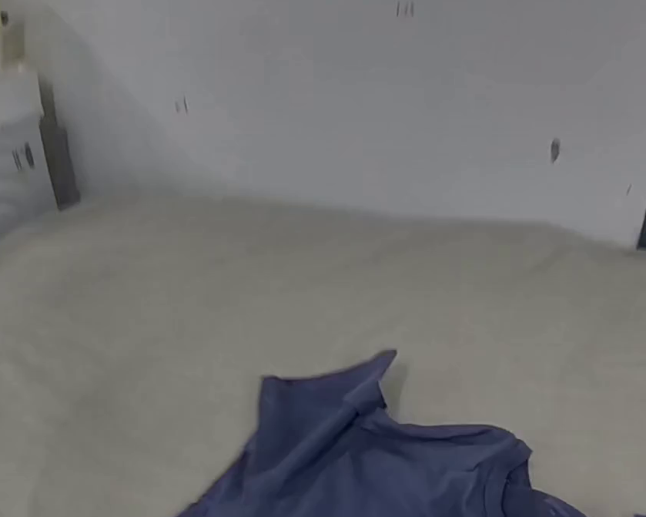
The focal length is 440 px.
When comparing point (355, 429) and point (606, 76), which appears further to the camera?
point (606, 76)

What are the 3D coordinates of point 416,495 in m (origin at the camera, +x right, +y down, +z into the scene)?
(0.073, 0.199, 0.326)

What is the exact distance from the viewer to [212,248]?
34.07 inches

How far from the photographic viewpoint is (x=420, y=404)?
0.435 meters

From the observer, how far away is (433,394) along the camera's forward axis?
0.447 m

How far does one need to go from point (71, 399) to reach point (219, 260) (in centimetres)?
37.9

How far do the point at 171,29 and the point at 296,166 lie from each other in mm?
562

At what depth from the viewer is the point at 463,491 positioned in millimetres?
313

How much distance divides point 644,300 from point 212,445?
65.7 cm

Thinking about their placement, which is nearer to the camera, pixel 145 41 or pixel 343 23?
pixel 343 23

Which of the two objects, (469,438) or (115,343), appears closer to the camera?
(469,438)

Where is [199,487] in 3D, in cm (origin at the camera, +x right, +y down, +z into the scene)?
(-12.9, 20.8, 37.4)

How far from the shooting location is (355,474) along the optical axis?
0.359 meters

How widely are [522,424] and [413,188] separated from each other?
2.286 feet

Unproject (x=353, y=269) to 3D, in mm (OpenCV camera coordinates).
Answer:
(49, 18, 731)

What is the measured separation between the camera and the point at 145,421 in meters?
0.458

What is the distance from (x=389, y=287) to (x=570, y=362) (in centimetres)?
29.6

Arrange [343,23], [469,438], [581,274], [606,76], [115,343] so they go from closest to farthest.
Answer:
[469,438] < [115,343] < [581,274] < [606,76] < [343,23]

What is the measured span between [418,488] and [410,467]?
0.024 m

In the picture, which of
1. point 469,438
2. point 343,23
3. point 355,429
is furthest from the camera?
point 343,23

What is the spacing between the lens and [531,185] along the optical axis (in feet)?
2.855

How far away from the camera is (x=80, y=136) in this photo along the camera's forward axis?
1.454m

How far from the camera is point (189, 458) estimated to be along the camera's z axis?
40.6cm
